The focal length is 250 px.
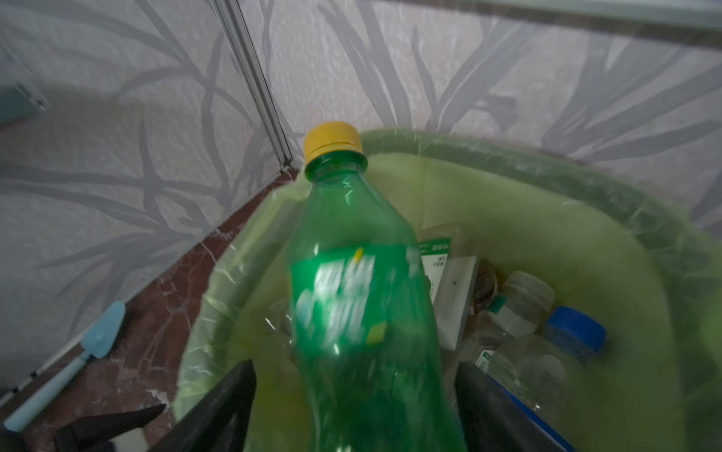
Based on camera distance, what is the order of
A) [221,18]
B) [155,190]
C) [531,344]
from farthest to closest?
[155,190]
[221,18]
[531,344]

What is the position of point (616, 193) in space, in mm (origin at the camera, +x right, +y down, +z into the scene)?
(175, -22, 168)

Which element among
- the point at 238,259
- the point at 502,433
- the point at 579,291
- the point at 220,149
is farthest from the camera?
the point at 220,149

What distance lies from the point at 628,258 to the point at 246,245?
0.837 feet

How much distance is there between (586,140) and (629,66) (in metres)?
0.065

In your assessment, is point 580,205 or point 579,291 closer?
point 580,205

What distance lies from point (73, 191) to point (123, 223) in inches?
3.78

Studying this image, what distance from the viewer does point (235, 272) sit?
0.530 ft

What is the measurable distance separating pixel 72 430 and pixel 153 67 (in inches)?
19.38

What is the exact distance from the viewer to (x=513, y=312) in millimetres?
226

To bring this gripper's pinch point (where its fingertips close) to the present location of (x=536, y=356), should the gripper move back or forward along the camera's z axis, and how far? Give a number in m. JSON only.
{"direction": "forward", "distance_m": 0.088}

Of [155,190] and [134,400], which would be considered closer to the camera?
[134,400]

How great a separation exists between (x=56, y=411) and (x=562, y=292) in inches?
28.81

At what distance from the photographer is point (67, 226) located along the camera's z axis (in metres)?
0.451

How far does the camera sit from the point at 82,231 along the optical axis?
1.541ft

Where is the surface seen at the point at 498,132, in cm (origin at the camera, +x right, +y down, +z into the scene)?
(17.8, -10.8, 30.8)

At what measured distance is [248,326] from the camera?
170mm

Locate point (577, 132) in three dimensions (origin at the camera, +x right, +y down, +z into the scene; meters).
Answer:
(0.228, -0.091, 0.256)

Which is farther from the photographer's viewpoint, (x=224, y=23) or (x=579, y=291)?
(x=224, y=23)

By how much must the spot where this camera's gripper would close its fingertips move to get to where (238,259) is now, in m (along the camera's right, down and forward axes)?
(-0.072, -0.031, 0.070)

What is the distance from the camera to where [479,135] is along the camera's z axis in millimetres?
327

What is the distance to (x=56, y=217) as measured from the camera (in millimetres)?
435

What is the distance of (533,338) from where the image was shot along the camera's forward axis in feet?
0.640

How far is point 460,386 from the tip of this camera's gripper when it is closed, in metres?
0.040

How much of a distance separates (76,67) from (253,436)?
21.36 inches

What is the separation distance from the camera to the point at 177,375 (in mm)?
424

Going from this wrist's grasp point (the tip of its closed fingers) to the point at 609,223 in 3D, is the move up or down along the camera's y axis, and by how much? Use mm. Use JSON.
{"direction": "up", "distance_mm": 53}
